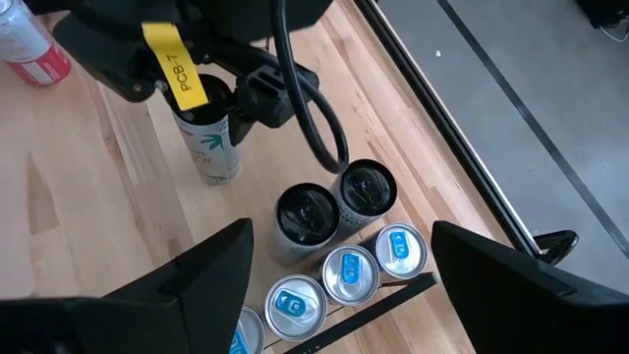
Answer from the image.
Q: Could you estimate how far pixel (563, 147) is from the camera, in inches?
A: About 70.5 inches from the camera.
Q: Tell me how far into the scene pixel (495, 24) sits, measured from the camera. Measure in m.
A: Approximately 2.073 metres.
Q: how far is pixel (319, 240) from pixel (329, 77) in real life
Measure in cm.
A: ~38.7 centimetres
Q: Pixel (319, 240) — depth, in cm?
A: The depth is 26.3 centimetres.
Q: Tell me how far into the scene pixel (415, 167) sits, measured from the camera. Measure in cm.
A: Approximately 53.9 centimetres.
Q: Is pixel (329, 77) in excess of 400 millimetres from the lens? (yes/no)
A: yes
